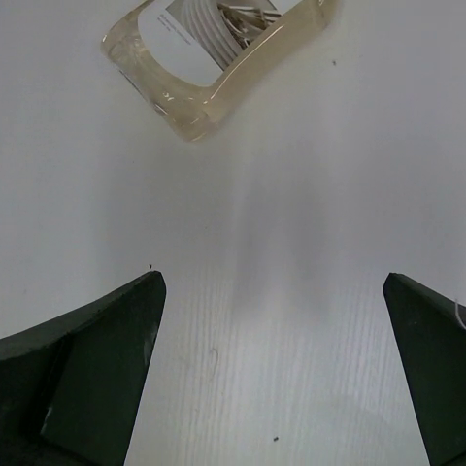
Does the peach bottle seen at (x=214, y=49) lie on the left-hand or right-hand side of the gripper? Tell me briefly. The answer is left.
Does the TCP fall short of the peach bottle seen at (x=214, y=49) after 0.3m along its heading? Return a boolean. false
